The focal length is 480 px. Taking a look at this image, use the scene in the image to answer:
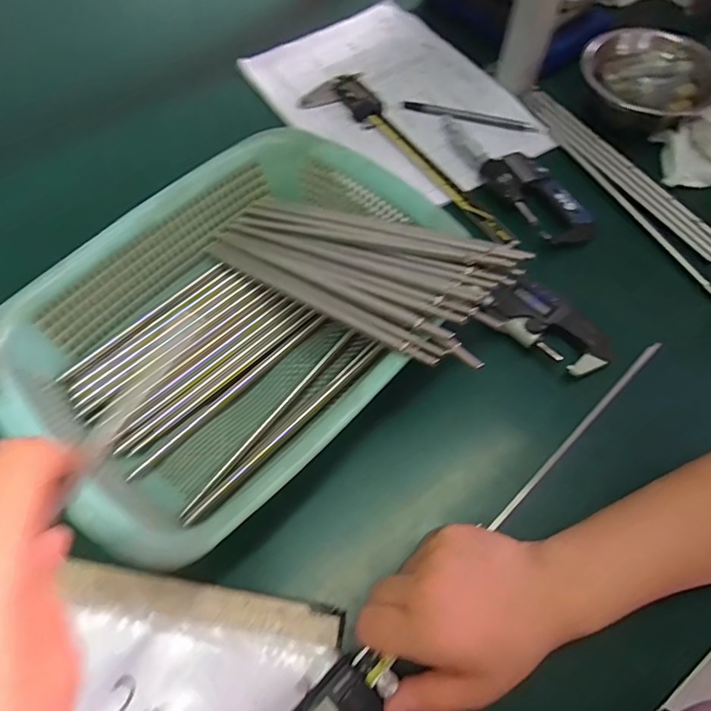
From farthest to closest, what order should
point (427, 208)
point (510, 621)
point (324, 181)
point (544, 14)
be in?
point (544, 14), point (324, 181), point (427, 208), point (510, 621)

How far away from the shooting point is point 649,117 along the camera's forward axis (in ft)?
1.445

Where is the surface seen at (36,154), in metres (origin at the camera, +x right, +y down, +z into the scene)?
(-0.326, -0.206, 0.495)

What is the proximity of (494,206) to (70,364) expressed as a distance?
1.236 feet

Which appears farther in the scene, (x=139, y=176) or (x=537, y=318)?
(x=139, y=176)

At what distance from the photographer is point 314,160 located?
38.8 cm

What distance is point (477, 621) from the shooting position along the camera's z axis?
0.252 metres

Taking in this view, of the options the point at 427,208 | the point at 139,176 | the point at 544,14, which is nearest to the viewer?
the point at 427,208

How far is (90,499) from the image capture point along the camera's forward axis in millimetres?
262

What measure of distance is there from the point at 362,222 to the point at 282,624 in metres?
0.280

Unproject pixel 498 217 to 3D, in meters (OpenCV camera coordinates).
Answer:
(0.130, -0.126, 0.440)

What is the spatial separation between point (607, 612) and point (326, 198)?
0.347 metres

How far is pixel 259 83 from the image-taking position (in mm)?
523

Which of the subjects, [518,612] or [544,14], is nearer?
[518,612]

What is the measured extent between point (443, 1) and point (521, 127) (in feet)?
0.610

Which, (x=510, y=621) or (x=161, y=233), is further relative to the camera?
(x=161, y=233)

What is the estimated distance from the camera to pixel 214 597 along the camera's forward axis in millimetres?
301

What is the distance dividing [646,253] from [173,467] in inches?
16.15

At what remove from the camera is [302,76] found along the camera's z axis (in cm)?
51.9

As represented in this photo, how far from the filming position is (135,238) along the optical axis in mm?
359

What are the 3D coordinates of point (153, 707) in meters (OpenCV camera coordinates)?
(-0.112, 0.196, 0.269)

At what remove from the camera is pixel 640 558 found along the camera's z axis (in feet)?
0.887

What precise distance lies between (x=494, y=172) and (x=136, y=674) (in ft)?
1.523
